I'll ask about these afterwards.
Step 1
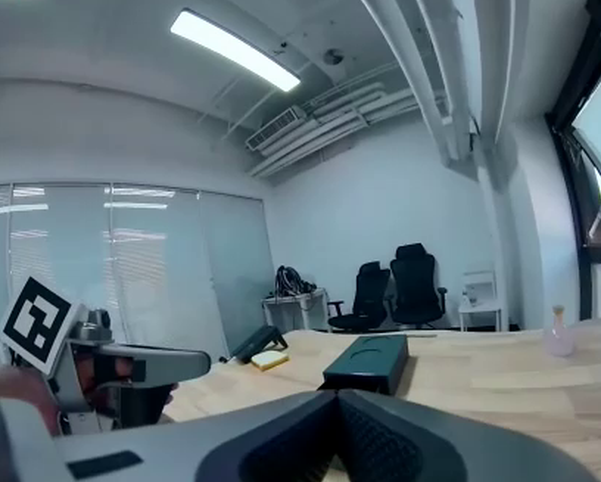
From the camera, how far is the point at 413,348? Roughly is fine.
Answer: Approx. 0.6 m
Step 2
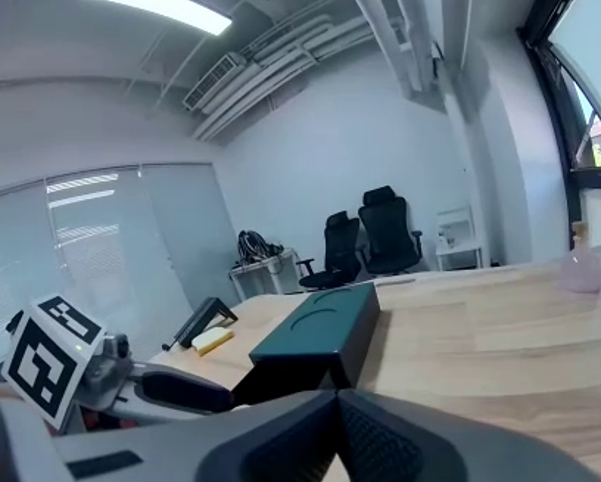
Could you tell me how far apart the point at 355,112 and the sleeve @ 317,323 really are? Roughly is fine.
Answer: Approx. 2.7 m
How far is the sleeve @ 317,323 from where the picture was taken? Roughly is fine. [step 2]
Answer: Approx. 0.3 m
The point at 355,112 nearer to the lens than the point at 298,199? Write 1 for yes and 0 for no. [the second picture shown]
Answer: 1
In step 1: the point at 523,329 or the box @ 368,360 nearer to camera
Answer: The box @ 368,360
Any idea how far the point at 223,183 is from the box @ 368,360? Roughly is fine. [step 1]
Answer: Approx. 3.4 m
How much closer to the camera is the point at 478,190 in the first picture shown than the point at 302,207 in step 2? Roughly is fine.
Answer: 0.9 m
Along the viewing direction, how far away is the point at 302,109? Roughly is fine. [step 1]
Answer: Approx. 2.8 m
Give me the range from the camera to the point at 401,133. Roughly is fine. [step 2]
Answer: Approx. 2.2 m
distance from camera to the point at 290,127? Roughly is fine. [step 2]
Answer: Approx. 2.8 m
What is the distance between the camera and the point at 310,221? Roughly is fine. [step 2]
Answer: Approx. 2.9 m
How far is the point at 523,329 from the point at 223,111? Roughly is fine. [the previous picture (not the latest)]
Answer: Approx. 4.6 m
